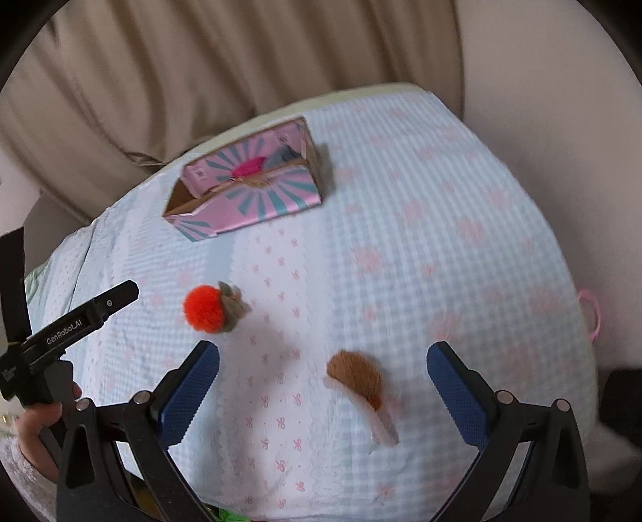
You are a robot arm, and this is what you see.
<question>So how far away from us is the spot at (478, 240) in this picture (cm)?</question>
<answer>30.5cm</answer>
<question>So how far away from us is the spot at (189, 193) in this picture (cm)?</question>
<answer>49.7cm</answer>
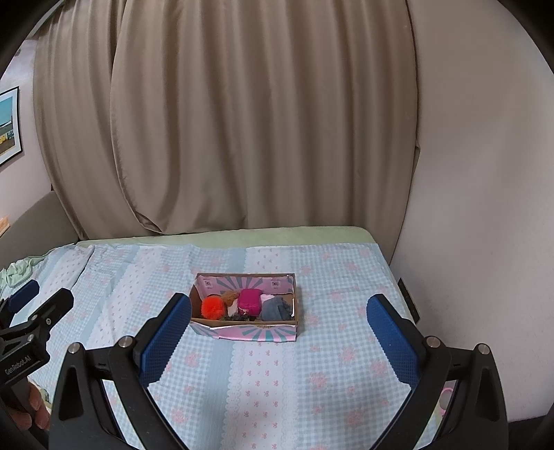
<question>So how far away from us is the spot at (102, 278) in this picture (cm)?</question>
<answer>75.9cm</answer>
<question>So how far away from us is the spot at (343, 406) in this picture (cm)?</question>
<answer>37.8cm</answer>
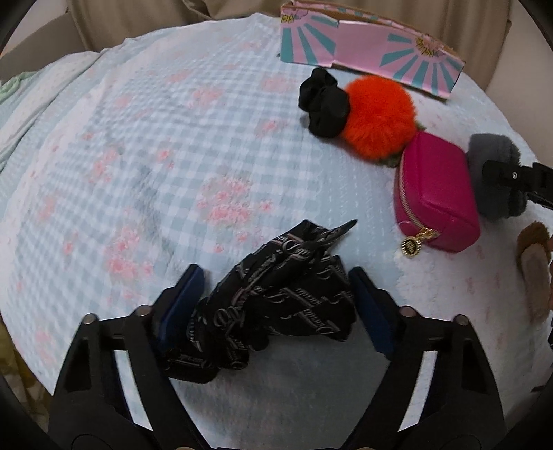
<question>So how far away from us is the spot at (254, 296) in this picture (cm)?</question>
<answer>8.7cm</answer>
<question>So how far away from us is the spot at (232, 394) in this picture (cm)?</question>
<answer>8.4cm</answer>
